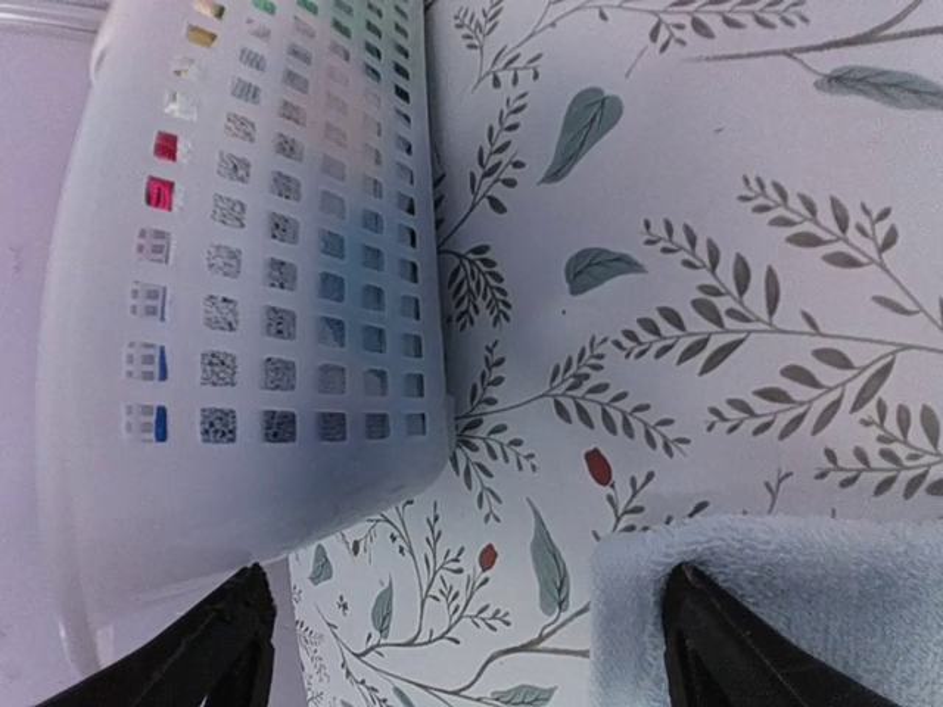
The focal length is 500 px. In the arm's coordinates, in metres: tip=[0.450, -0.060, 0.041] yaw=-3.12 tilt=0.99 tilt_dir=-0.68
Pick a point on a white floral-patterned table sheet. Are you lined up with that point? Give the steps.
White floral-patterned table sheet: at (688, 187)
Going straight down, the gripper lands at: (578, 562)
Offset right in the picture ≈ 0.036 m
Offset up in the picture ≈ 0.086 m
Picture right, in the arm's axes = (cos(yaw), sin(yaw)) = (cos(-3.12), sin(-3.12)) = (-1.000, -0.022)
Picture up, in the arm's axes = (-sin(yaw), cos(yaw)) = (0.022, -1.000)
Move = offset right × picture right + offset up × picture up = 0.036 × (-1.000, -0.022) + 0.086 × (0.022, -1.000) = (-0.034, -0.087) m
New position = tip + move = (0.450, -0.060) + (-0.034, -0.087) = (0.416, -0.147) m
Distance to move = √((-0.034)² + (-0.087)²) = 0.093 m
Lined up (within 0.02 m)? 0.093 ≥ 0.02, so no
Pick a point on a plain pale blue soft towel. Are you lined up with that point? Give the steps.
Plain pale blue soft towel: at (849, 589)
Going straight down, the gripper lands at: (578, 562)
Offset right in the picture ≈ 0.067 m
Offset up in the picture ≈ 0.002 m
Picture right, in the arm's axes = (cos(yaw), sin(yaw)) = (cos(-3.12), sin(-3.12)) = (-1.000, -0.022)
Picture up, in the arm's axes = (-sin(yaw), cos(yaw)) = (0.022, -1.000)
Move = offset right × picture right + offset up × picture up = 0.067 × (-1.000, -0.022) + 0.002 × (0.022, -1.000) = (-0.067, -0.003) m
New position = tip + move = (0.450, -0.060) + (-0.067, -0.003) = (0.383, -0.063) m
Distance to move = √((-0.067)² + (-0.003)²) = 0.067 m
Lined up (within 0.02 m)? 0.067 ≥ 0.02, so no
